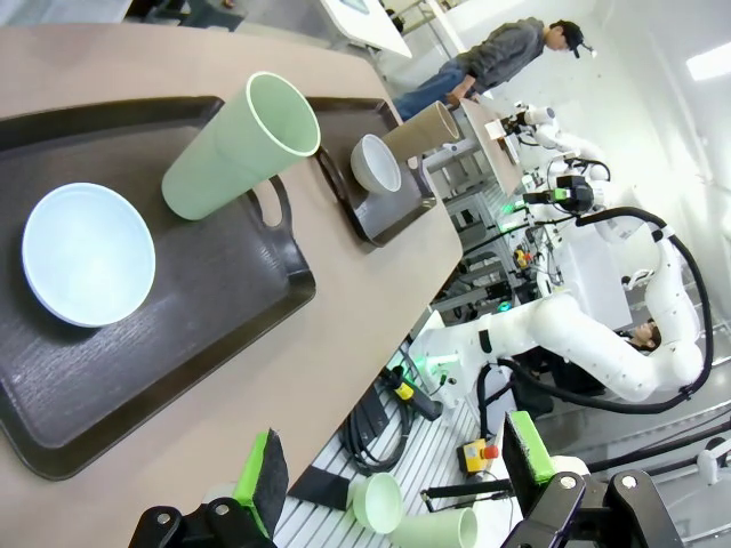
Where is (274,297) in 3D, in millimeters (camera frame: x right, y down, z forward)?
(-113, 20, 549)

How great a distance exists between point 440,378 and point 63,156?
87.8 cm

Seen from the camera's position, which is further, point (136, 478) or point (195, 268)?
point (195, 268)

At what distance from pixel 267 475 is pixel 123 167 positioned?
1.290ft

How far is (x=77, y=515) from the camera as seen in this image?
0.784 ft

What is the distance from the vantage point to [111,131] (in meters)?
0.37

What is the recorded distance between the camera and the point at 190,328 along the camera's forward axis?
0.41m

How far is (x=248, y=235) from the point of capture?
0.54 m

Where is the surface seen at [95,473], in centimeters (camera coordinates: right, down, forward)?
(-21.9, 15.9, 27.0)

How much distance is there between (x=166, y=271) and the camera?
0.40 meters

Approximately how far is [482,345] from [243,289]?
65.7 cm

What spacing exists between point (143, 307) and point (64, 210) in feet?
0.40

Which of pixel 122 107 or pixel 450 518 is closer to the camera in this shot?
pixel 122 107

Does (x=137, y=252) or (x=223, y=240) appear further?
(x=223, y=240)

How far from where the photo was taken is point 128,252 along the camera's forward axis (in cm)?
33.8

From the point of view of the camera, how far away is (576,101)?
329.9 cm

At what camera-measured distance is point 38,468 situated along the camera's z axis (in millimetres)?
223

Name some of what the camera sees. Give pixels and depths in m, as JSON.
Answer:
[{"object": "blue bowl", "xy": [86, 255], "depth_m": 0.305}]
